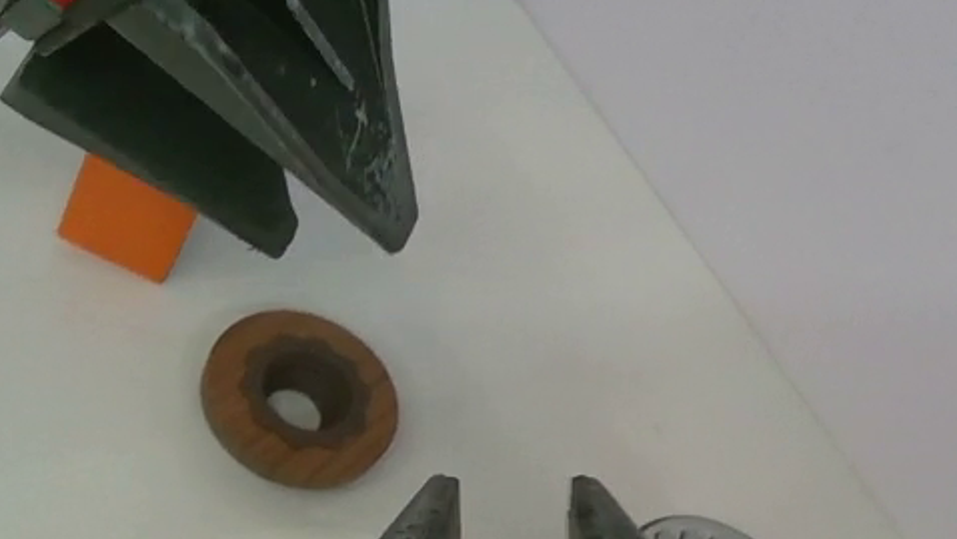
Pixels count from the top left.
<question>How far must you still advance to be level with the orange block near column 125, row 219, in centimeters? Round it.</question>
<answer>25</answer>
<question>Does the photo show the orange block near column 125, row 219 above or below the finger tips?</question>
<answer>above</answer>
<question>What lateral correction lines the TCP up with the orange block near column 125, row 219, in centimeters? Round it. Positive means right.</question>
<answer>-19</answer>
